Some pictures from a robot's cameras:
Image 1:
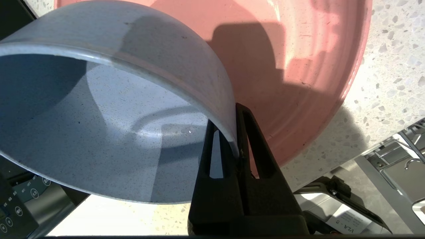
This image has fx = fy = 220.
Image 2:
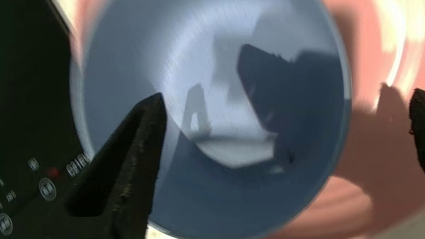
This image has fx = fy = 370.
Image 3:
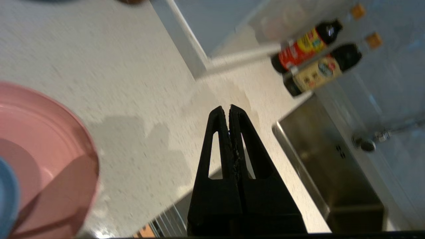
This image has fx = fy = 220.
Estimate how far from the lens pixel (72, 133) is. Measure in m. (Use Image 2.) 0.235 m
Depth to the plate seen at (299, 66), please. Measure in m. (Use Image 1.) 0.132 m
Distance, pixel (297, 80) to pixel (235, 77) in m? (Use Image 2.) 0.029 m
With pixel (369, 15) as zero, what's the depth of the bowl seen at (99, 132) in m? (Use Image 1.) 0.066 m
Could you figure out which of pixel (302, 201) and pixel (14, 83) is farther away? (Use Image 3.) pixel (302, 201)
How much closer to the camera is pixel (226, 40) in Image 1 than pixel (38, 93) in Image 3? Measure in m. 0.103 m
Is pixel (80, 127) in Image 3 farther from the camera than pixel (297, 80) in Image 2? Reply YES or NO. YES
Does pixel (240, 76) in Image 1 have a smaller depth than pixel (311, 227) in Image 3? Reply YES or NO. YES
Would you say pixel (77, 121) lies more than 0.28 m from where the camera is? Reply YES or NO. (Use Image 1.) NO
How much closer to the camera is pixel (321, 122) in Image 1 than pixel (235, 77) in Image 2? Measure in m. 0.042 m
